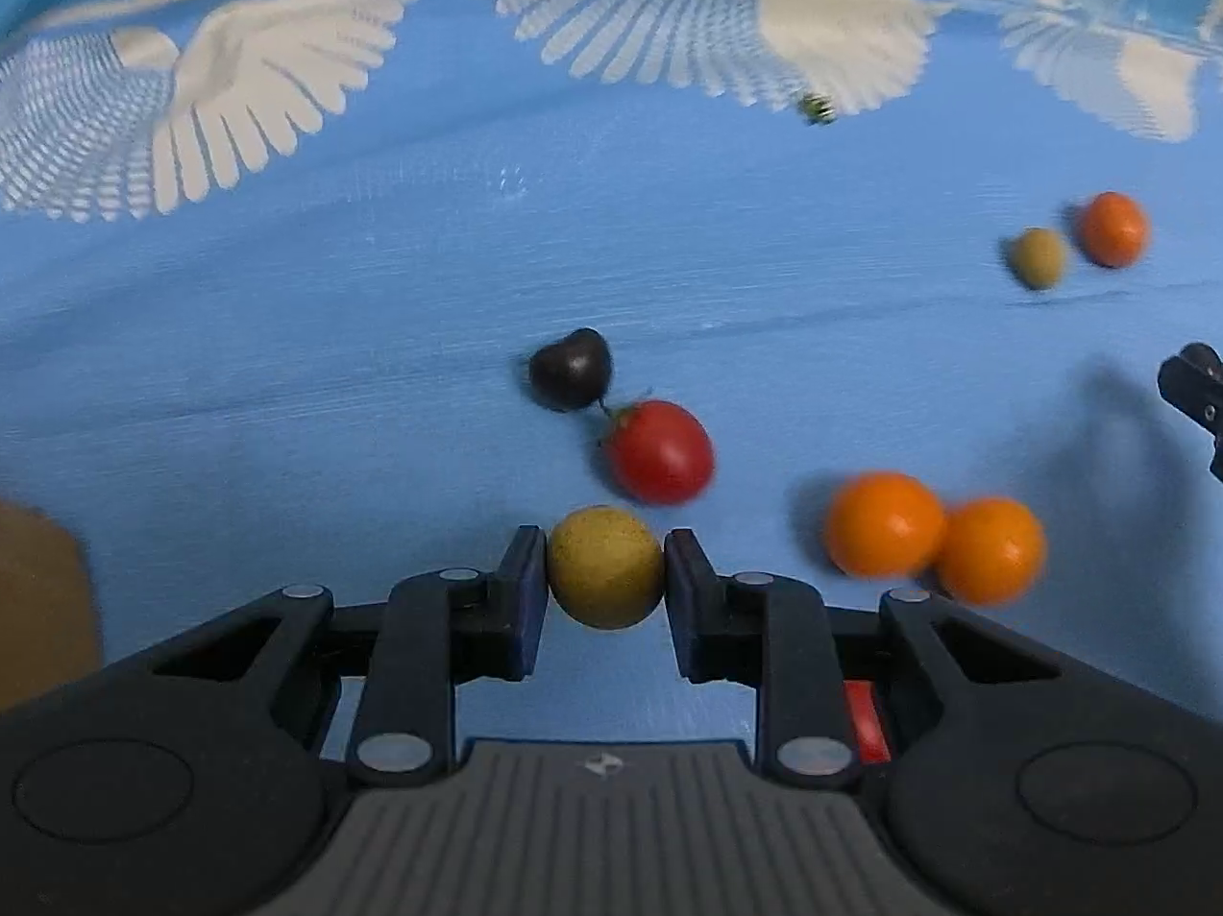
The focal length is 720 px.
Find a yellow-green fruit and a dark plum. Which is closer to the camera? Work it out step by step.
Yellow-green fruit: at (606, 564), depth ≈ 13.1 cm
Dark plum: at (570, 367), depth ≈ 21.7 cm
Compare the depths: 13.1 < 21.7
Closer: yellow-green fruit
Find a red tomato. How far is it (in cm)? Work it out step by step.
Pixel: (661, 451)
Endpoints: (613, 428), (711, 483)
Apparent size = √((711 − 613)² + (483 − 428)²) = 112 px
True size ≈ 3.3 cm
Depth = focal length × true size ÷ apparent size = 720 × 3.3 ÷ 112 = 21.2 cm
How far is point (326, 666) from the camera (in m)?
0.09
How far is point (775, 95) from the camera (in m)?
0.31
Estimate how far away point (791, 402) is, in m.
0.24
